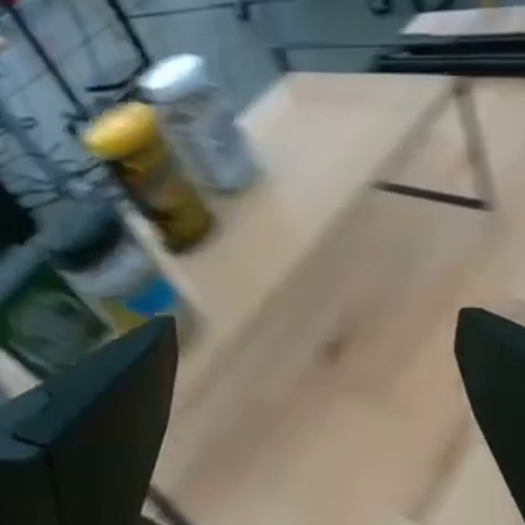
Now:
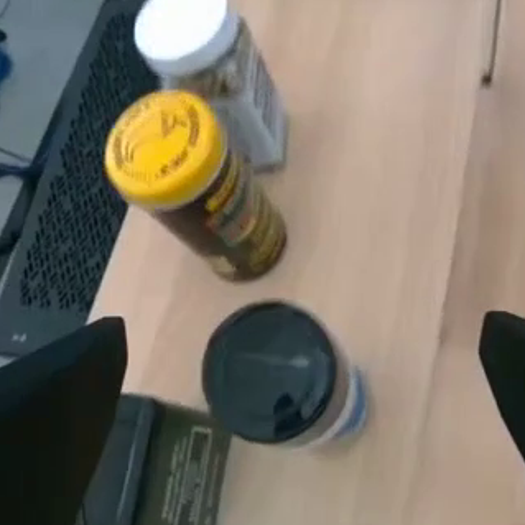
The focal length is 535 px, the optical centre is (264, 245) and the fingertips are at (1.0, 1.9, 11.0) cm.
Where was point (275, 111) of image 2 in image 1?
[240, 155]
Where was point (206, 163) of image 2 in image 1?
[129, 136]
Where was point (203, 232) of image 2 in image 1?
[130, 186]
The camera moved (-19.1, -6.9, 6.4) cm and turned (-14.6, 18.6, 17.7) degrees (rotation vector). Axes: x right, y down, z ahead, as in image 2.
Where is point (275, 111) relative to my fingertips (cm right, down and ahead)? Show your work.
Same point in image 1: (240, 155)
Lens distortion: small
Corrected for the turn = (240, 155) rotated by (14.6, -18.6, -17.7) degrees = (-6, 36)
Parallax in x = -6 − 275 = -281 px
Pixels from centre = -6 − 264 = -270 px
Depth = (focal length × move right − pixels from centre × move ahead) ÷ parallax = (535 × (-19.1) − (-270) × 6.4) ÷ (-281) = (-10218.5 − (-1728)) ÷ (-281) = -8490.5 ÷ (-281) = 30.2 cm
Right of the camera = (x − centre x) × depth ÷ focal length = (275 − 264) × 30.2 ÷ 535 = 0.6 cm
Down from the camera = (y − centre y) × depth ÷ focal length = (111 − 245) × 30.2 ÷ 535 = -7.6 cm
Offset = (right, down, depth) − fingertips = (0.6, -7.6, 30.2) − (1.0, 1.9, 11.0) = (-0.4, -9.5, 19.2) cm
If I closed now, would that point be between the fingertips? no
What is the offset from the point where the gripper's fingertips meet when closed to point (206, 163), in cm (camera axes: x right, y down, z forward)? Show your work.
Same point in image 1: (129, 136)
Lens distortion: small
Corrected for the turn = (129, 136) rotated by (14.6, -18.6, -17.7) degrees = (-162, 43)
Parallax in x = -162 − 206 = -368 px
Pixels from centre = -162 − 264 = -426 px
Depth = (focal length × move right − pixels from centre × move ahead) ÷ parallax = (535 × (-19.1) − (-426) × 6.4) ÷ (-368) = (-10218.5 − (-2726.4)) ÷ (-368) = -7492.1 ÷ (-368) = 20.4 cm
Right of the camera = (x − centre x) × depth ÷ focal length = (206 − 264) × 20.4 ÷ 535 = -2.2 cm
Down from the camera = (y − centre y) × depth ÷ focal length = (163 − 245) × 20.4 ÷ 535 = -3.1 cm
Offset = (right, down, depth) − fingertips = (-2.2, -3.1, 20.4) − (1.0, 1.9, 11.0) = (-3.2, -5.0, 9.4) cm
If I closed now, would that point be between the fingertips? no
